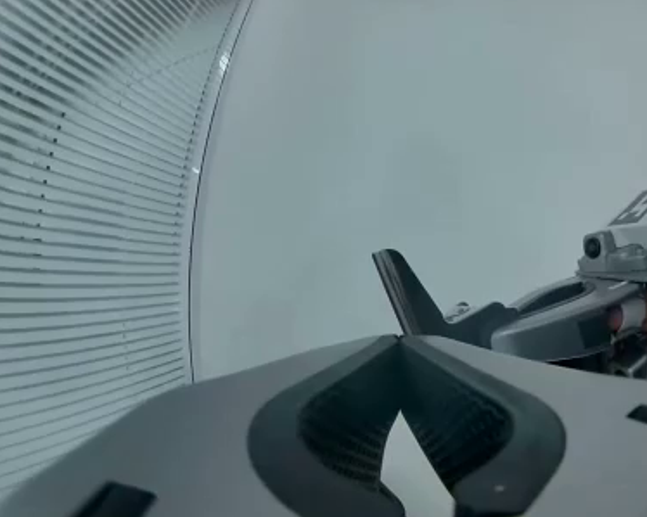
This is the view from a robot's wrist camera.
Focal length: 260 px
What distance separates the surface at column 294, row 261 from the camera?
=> 68.4 cm
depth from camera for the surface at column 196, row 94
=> 59.7 cm
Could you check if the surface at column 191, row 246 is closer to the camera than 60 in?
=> Yes
